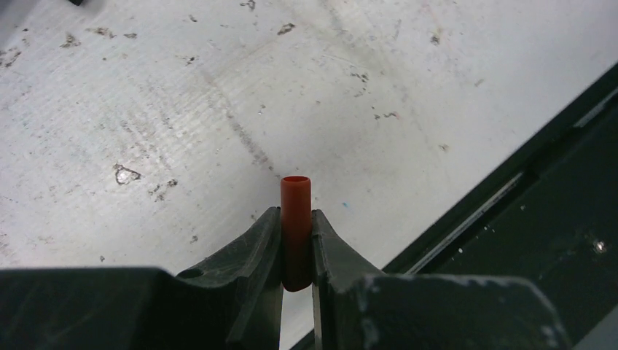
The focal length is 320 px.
Measured from the camera, the farther of the spot at (26,86) and the spot at (542,118) is the spot at (542,118).
The spot at (138,170) appears at a camera distance of 173 mm.
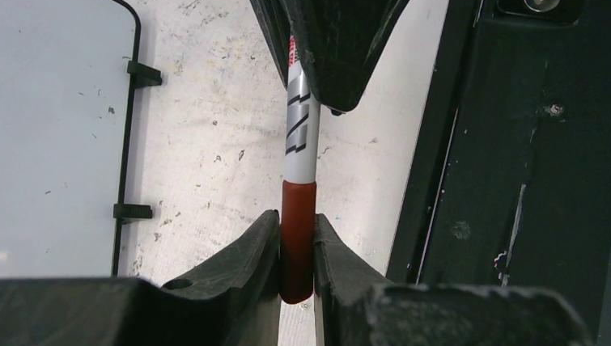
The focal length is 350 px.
Measured from the camera, the farther of the spot at (499,224) and the spot at (315,86) is the spot at (499,224).
The spot at (290,242) appears at a camera distance of 111 mm.
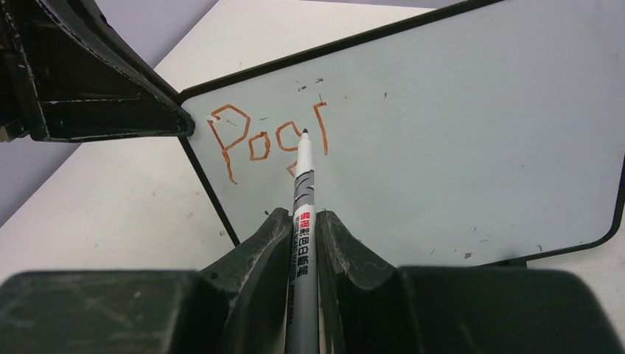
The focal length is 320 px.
Measured from the camera, the farther of the spot at (282,133) and the spot at (343,253) is the spot at (282,133).
The spot at (577,22) appears at a camera distance of 181 mm.
